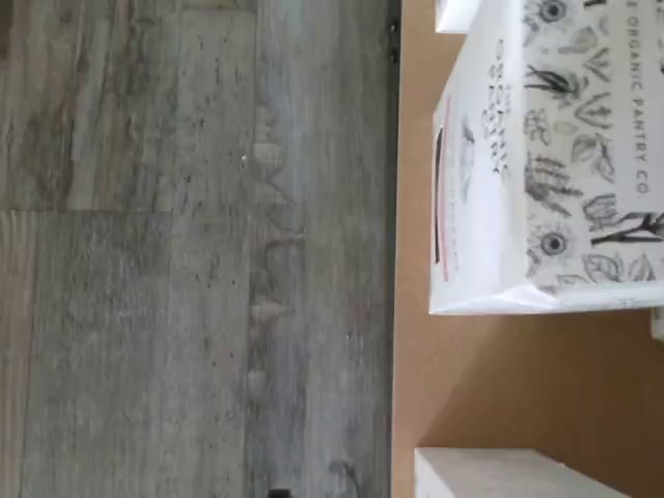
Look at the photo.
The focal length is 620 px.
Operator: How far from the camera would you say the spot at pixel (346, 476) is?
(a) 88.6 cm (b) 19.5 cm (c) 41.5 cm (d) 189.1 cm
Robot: c
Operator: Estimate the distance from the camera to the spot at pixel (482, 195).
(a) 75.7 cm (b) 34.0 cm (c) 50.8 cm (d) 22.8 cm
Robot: d
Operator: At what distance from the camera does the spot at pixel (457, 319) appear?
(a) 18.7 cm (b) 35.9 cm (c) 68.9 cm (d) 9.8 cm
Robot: b
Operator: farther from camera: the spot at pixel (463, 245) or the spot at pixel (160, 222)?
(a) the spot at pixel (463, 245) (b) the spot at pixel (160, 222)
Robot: b
